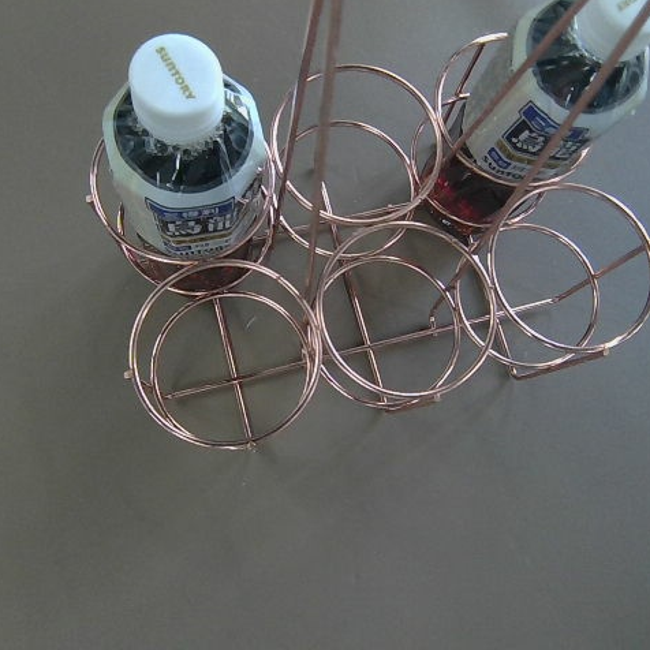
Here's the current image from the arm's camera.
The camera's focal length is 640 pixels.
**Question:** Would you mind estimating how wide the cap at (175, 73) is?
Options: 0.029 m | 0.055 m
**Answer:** 0.029 m

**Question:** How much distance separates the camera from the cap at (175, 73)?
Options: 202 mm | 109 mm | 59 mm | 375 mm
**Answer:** 202 mm

